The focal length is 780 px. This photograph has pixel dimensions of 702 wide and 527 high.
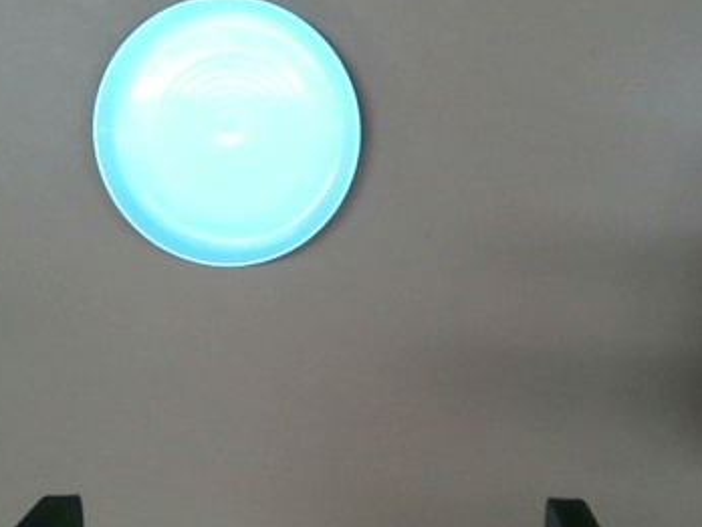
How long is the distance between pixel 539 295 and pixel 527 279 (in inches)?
0.58

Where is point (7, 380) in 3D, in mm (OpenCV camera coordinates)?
(-260, 88, 596)

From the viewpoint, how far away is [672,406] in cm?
57.1

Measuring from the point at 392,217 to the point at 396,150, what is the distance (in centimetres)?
4.7

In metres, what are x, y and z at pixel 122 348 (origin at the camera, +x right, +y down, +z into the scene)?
(-0.170, 0.063, 0.587)

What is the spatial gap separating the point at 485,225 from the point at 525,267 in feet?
0.139

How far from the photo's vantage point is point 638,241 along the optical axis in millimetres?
554

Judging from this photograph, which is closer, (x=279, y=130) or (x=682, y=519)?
(x=279, y=130)

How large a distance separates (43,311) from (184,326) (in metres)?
0.107

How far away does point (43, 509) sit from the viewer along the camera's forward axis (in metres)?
0.144

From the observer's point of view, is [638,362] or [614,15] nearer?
[614,15]

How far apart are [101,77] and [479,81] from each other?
0.878 ft

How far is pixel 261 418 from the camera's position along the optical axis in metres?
0.589

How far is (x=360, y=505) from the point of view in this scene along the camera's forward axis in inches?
23.45

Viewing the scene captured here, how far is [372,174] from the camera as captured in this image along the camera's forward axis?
0.557 metres

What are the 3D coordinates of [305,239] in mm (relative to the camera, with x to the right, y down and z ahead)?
(-32, -17, 551)

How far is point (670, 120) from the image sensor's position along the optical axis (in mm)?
540

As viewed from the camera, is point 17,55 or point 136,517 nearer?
point 17,55

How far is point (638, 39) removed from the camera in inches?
20.97

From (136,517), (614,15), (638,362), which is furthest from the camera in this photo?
(136,517)

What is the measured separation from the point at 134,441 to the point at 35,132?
0.240m

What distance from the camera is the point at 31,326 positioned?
0.588 m

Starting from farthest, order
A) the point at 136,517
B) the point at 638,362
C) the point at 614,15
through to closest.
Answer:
the point at 136,517
the point at 638,362
the point at 614,15
